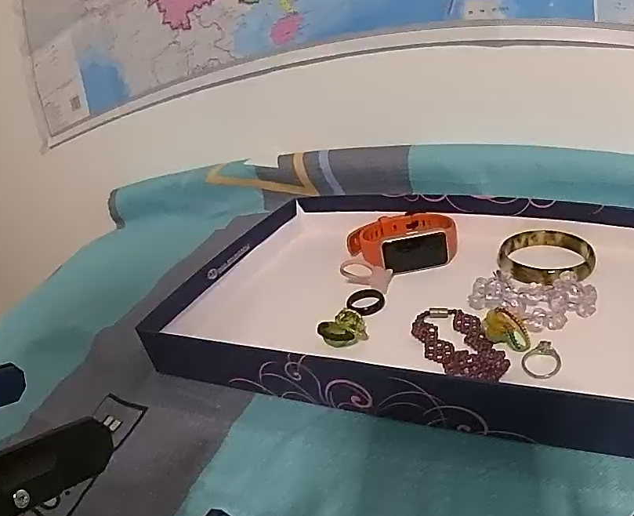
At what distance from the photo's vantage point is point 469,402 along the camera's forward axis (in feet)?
0.550

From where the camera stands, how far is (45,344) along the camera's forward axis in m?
0.363

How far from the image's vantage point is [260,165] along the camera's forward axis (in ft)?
1.654

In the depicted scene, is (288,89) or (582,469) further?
(288,89)

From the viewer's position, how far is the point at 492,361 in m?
0.206

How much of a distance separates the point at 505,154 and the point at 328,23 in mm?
205

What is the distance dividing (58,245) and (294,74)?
61.5cm

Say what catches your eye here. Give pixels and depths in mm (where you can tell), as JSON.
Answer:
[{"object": "green charm", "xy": [340, 329], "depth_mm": 247}, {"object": "silver ring", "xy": [542, 365]}, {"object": "bangle", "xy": [546, 253]}, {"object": "black ring", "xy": [367, 302]}, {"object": "green-yellow ring", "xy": [507, 328]}, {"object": "purple bracelet", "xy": [464, 347]}]

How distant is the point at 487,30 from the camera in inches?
13.94

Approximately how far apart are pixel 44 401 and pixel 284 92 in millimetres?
350

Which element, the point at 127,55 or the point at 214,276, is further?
the point at 127,55

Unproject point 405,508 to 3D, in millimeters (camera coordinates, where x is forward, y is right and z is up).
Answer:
(154, 30, -90)

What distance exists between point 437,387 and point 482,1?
329 mm

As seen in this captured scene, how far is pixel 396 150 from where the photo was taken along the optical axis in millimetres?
428

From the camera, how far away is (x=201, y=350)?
239 mm

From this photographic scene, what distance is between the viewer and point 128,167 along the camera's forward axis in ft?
2.093

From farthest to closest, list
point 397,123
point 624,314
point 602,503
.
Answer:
point 397,123 > point 624,314 > point 602,503

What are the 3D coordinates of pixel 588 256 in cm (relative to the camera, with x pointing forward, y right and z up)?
(26.1, 16.3, 0.8)
